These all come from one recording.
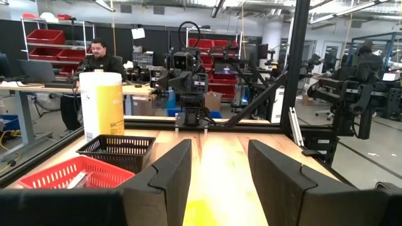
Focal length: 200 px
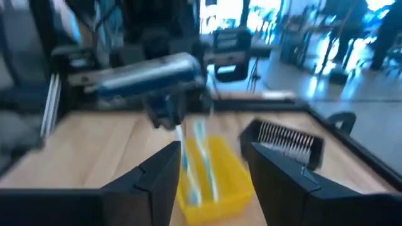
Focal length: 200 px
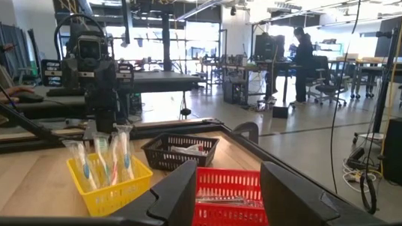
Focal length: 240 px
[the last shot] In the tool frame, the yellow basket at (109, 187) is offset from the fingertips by 16.6 cm left, 16.2 cm down and 22.1 cm forward.
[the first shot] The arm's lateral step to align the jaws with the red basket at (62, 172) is 27.8 cm left.
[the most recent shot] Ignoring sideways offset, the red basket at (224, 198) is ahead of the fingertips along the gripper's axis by 26.1 cm.
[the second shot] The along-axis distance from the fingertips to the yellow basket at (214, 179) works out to 18.5 cm.
